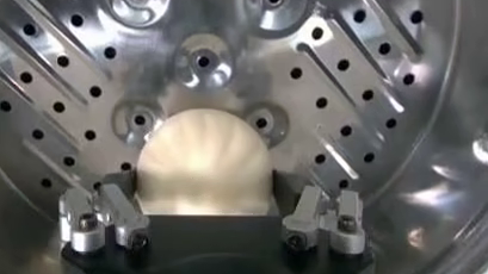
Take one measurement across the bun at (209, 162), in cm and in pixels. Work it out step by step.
Physical size ≈ 7.8 cm
Edges: (139, 162), (270, 162)
Size in pixels = 270 - 139 = 131 px
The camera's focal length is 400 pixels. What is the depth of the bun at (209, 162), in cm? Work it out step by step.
Depth = focal length · physical size / size in pixels = 400 · 7.8 / 131 = 23.8 cm
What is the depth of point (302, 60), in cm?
22.1
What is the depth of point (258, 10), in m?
0.213
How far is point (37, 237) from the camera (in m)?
0.233
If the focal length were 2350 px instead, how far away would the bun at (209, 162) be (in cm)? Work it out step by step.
Depth = focal length · physical size / size in pixels = 2350 · 7.8 / 131 = 139.9 cm
